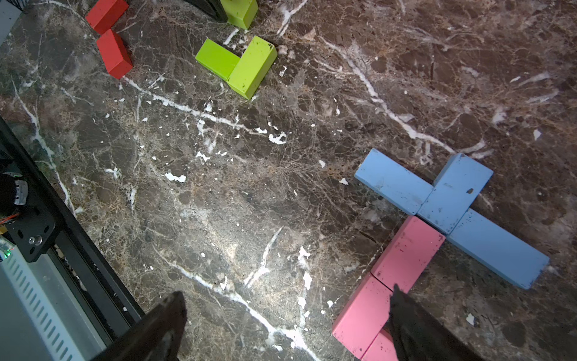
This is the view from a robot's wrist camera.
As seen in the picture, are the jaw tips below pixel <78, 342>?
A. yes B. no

B.

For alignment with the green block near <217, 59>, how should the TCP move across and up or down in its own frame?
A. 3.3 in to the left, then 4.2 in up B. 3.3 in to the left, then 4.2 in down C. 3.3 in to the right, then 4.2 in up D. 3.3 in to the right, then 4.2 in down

A.

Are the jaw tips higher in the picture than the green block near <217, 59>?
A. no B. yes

A.

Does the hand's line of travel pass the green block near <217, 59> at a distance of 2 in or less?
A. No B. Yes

A.

